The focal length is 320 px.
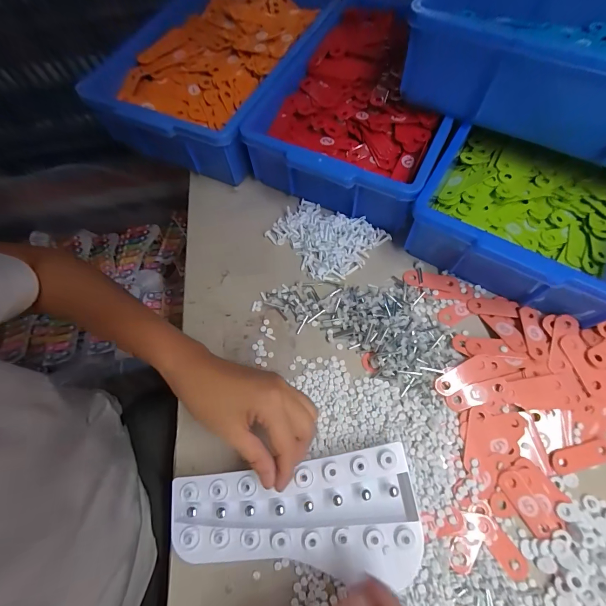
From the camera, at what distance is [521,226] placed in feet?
1.33

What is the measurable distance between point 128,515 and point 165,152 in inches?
18.27

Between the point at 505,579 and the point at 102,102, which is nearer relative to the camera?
the point at 505,579

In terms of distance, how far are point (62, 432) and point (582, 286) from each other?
513 mm

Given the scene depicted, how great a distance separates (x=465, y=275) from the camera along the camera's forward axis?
1.318 ft

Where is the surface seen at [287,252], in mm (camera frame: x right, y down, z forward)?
(-20, -70, 444)

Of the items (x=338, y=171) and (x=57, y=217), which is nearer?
(x=338, y=171)

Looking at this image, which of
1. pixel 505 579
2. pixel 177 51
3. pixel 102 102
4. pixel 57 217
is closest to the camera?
pixel 505 579

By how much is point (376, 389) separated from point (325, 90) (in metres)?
0.42

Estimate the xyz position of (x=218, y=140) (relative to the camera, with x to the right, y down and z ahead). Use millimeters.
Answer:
(-102, -200, 398)

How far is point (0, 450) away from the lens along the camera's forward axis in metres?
0.24

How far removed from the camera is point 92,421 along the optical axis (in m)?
0.36

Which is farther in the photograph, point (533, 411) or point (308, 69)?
point (308, 69)

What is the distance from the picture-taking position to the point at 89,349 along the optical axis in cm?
85.4

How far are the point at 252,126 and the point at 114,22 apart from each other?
601 mm

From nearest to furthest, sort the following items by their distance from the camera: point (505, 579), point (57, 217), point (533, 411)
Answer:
point (505, 579) → point (533, 411) → point (57, 217)

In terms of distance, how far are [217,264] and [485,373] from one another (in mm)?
360

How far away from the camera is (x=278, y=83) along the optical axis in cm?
44.3

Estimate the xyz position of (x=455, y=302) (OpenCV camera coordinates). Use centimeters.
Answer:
(19.6, -0.1, 39.8)

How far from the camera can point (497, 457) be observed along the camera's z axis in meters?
0.32

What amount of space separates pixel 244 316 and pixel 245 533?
0.23 m

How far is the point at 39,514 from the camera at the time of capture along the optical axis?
0.853 feet

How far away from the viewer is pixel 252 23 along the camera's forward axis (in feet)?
1.60
